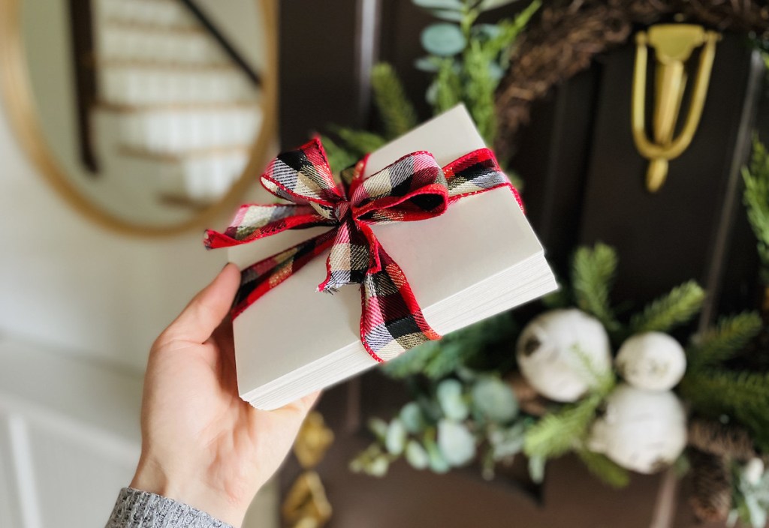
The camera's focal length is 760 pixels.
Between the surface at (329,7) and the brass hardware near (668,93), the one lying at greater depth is the surface at (329,7).
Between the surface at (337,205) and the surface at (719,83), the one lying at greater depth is the surface at (719,83).
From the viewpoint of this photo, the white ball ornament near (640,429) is 0.67 m away.
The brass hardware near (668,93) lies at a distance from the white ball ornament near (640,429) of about 0.30 m.
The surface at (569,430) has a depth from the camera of 0.70 m.
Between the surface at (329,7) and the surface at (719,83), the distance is 0.40 m.
